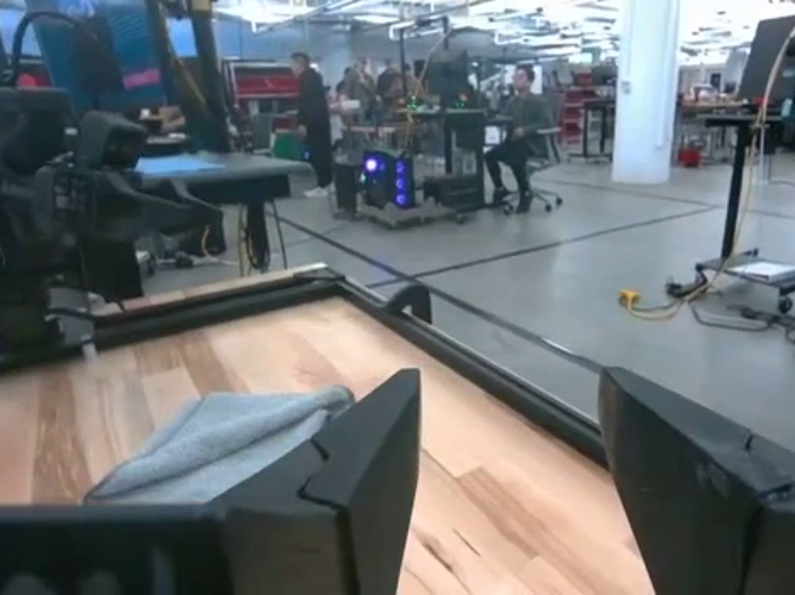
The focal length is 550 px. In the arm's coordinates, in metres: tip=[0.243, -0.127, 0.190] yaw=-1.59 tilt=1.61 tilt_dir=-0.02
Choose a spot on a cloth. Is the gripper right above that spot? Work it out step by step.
Cloth: at (231, 433)
Going straight down, the gripper lands: below the image
Offset right in the image ≈ -0.184 m
Offset up in the image ≈ 0.277 m
Image right, in the arm's axes = (cos(yaw), sin(yaw)) = (cos(-1.59), sin(-1.59)) = (-0.019, -1.000)
Image up, in the arm's axes = (-sin(yaw), cos(yaw)) = (1.000, -0.019)
Move = offset right × image right + offset up × image up = -0.184 × (-0.019, -1.000) + 0.277 × (1.000, -0.019) = (0.280, 0.179) m
New position = tip + move = (0.243, -0.127) + (0.280, 0.179) = (0.523, 0.052) m
Length of the move = √(0.280² + 0.179²) = 0.332 m
Lined up (within 0.02 m)? 0.332 ≥ 0.02, so no
